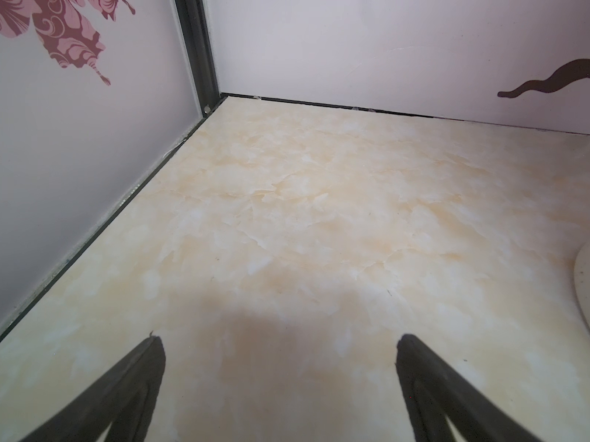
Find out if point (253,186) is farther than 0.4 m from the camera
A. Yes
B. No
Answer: B. No
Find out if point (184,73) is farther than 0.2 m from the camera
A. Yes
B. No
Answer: A. Yes
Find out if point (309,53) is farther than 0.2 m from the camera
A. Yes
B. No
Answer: A. Yes
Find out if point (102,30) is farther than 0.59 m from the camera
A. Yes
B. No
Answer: B. No
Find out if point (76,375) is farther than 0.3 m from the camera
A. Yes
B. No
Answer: B. No
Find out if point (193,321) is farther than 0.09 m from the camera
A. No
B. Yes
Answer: B. Yes
